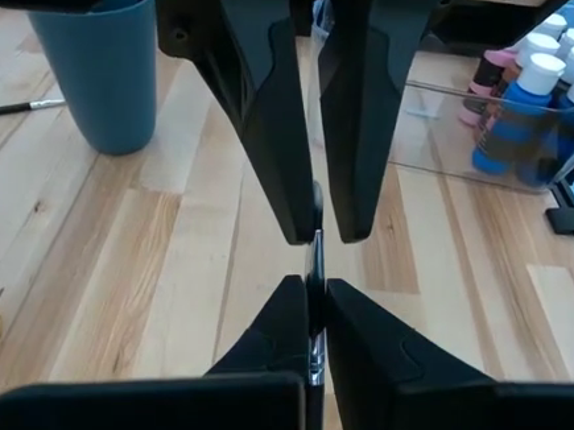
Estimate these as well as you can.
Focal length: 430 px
The point at 372,145 — depth, in cm? Reply in plain English.
The camera sees the point at 372,145 at a depth of 10.5 cm.
Estimate the distance between the camera and the point at 234,334. In cm, please. Reply in plain English.
The depth at the point at 234,334 is 26.0 cm.
How far away does the point at 521,66 sit from the point where this was shot, in cm? Reply in plain English.
The estimated depth of the point at 521,66 from the camera is 35.8 cm.
Quick sanity check: the point at 533,132 more than 57 cm out from the camera?
No.
Quick one: depth of the point at 40,191, in cm? Reply in plain English.
The image puts the point at 40,191 at a depth of 32.3 cm.
For this image, determine the depth of the point at 552,83. In cm, please. Reply in plain English.
The distance between the camera and the point at 552,83 comes out to 32.4 cm.
Distance between the point at 533,132 and the point at 234,334 please
In cm, please. Reply in plain English.
As the crow flies, the point at 533,132 to the point at 234,334 is 27.6 cm.
